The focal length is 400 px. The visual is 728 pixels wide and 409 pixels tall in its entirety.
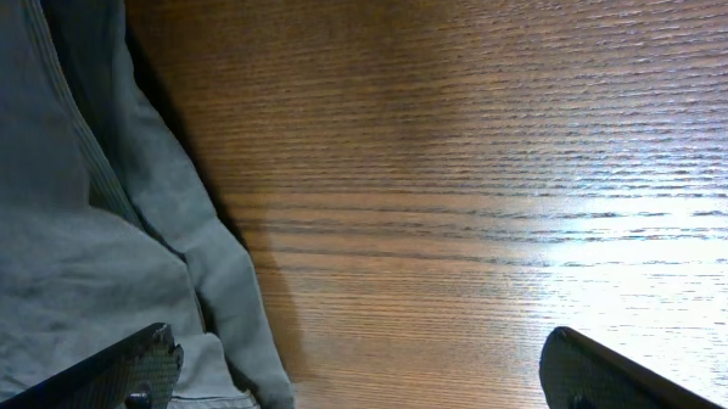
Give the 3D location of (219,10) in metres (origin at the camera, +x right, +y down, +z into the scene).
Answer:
(-0.047, -0.063, 0.126)

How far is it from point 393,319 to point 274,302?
5.5 cm

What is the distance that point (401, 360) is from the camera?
185 millimetres

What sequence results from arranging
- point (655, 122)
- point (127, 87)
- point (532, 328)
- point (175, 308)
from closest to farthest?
point (655, 122)
point (127, 87)
point (532, 328)
point (175, 308)

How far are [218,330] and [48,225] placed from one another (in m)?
0.091

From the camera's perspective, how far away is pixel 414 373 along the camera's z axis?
0.187 metres

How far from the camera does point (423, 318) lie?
0.170 m

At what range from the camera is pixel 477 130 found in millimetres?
129

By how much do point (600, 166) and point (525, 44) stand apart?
4.7 centimetres

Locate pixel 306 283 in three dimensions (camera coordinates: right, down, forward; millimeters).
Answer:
(-25, 34, 173)

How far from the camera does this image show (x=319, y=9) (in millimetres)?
121

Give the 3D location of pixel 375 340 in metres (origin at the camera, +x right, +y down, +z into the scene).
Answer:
(0.005, 0.062, 0.181)

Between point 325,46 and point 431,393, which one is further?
point 431,393

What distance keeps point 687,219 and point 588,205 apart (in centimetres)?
3.1

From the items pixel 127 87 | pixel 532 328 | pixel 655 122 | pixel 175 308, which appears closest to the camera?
pixel 655 122

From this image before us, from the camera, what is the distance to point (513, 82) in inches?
4.75

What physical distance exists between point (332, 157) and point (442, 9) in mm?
60

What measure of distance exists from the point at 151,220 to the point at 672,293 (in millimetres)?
208

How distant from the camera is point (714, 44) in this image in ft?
0.351

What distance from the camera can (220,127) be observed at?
0.477 feet

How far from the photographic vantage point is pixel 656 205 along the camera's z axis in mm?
130

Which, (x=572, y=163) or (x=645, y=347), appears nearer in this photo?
(x=572, y=163)

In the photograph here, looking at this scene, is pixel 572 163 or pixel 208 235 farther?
pixel 208 235
